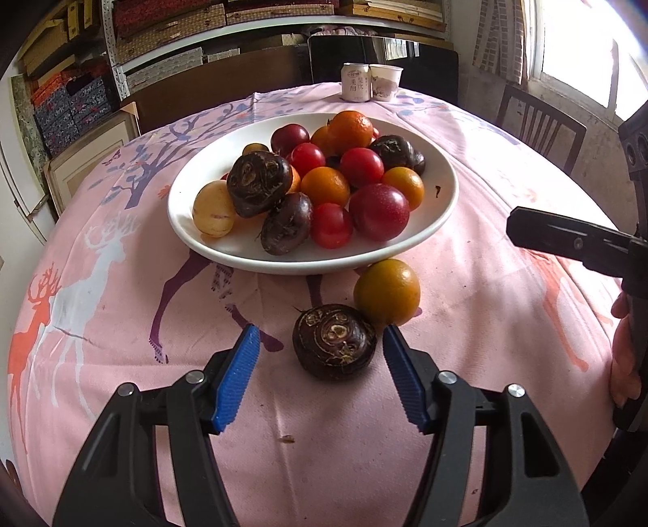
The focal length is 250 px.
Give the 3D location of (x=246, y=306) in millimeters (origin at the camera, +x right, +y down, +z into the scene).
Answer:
(-47, 25, 152)

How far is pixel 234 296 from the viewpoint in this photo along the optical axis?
0.516 feet

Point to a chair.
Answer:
(539, 122)

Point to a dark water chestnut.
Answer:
[334,343]

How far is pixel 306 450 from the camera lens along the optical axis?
0.10 metres

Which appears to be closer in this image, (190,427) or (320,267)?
(190,427)

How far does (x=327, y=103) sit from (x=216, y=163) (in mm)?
330

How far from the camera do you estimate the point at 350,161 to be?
16.8 cm

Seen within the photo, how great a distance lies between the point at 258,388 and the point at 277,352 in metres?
0.02

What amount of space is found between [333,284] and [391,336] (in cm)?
6.4

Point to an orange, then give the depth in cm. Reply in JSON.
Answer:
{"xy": [387, 292], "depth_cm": 11.8}

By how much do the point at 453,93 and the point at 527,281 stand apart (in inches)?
63.34

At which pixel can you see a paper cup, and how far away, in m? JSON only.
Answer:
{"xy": [385, 81], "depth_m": 0.414}

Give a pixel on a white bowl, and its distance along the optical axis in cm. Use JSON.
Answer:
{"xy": [440, 219], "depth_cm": 14.2}

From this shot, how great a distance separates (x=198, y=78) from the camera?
2.642ft

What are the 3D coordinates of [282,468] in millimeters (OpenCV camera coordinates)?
(-18, 96, 89)

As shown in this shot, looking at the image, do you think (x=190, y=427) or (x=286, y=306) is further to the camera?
(x=286, y=306)

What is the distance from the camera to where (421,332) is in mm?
133

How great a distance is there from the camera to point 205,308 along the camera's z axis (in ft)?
0.50

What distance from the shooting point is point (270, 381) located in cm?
12.1

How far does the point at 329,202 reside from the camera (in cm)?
16.6

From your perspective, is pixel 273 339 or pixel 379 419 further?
pixel 273 339

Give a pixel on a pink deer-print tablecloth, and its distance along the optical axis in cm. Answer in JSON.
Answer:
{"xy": [122, 284], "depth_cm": 16.7}
